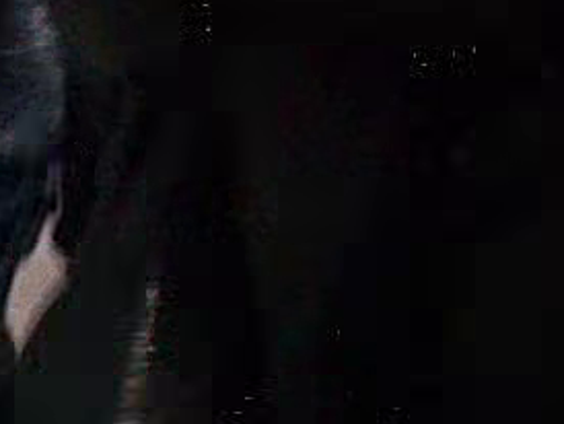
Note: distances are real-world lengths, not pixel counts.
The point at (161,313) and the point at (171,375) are 0.4 cm apart.
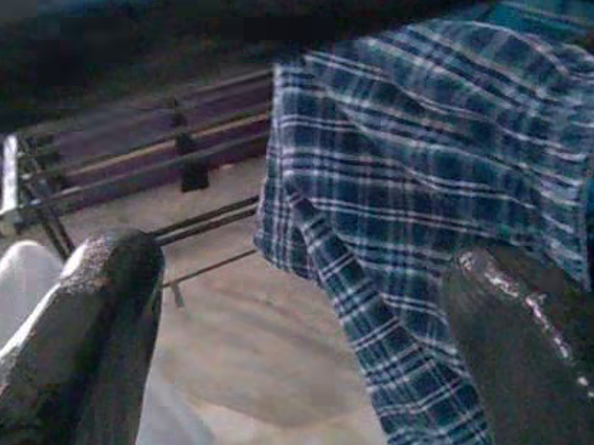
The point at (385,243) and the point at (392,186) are 2.7 cm apart.
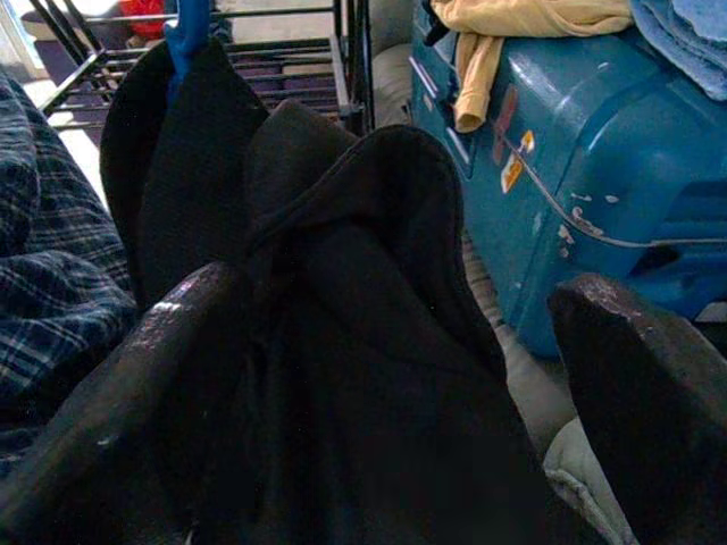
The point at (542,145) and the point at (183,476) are 37.6 cm apart.
